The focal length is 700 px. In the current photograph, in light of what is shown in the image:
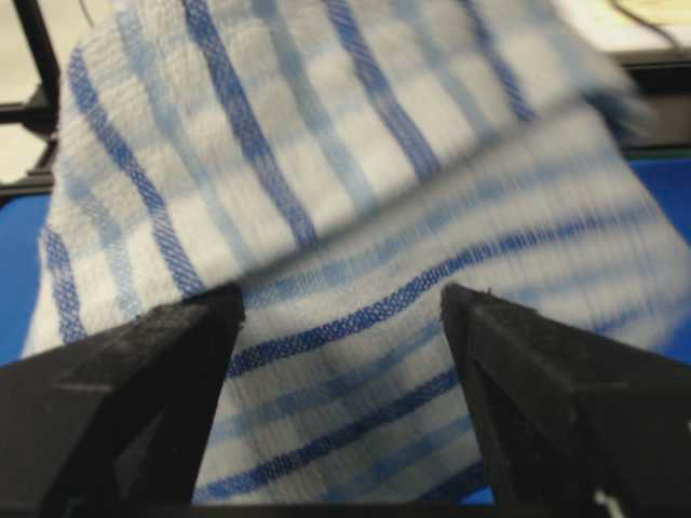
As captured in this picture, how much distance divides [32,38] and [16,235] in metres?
0.242

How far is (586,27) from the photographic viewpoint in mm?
882

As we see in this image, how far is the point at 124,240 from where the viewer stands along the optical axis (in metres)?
0.140

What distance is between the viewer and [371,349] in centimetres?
15.0

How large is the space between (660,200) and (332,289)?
519mm

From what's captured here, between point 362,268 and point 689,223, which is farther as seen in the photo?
point 689,223

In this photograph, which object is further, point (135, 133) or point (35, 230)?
point (35, 230)

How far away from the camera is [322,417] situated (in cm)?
15.1

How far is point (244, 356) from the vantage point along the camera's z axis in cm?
15.0

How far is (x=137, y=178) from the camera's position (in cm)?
14.1

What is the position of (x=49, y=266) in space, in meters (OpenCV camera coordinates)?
(-0.059, -0.001, 0.142)

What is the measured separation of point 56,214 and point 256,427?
6.0 centimetres

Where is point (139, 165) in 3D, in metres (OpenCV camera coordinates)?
(-0.040, -0.021, 0.140)

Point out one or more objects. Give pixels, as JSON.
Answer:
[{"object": "striped cloth", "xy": [323, 162]}]

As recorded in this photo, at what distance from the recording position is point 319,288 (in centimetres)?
14.7

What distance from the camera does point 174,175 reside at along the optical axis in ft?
0.462

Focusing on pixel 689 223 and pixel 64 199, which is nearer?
pixel 64 199

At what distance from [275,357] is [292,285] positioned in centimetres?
1.5
